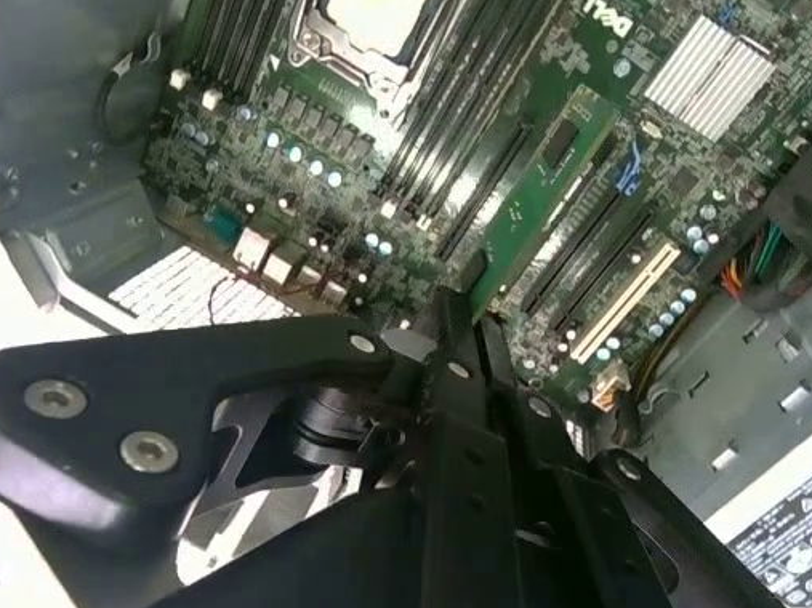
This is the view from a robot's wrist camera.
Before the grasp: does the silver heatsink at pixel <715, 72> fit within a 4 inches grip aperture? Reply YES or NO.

YES

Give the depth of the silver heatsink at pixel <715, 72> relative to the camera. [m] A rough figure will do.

Roughly 0.30 metres from the viewpoint.

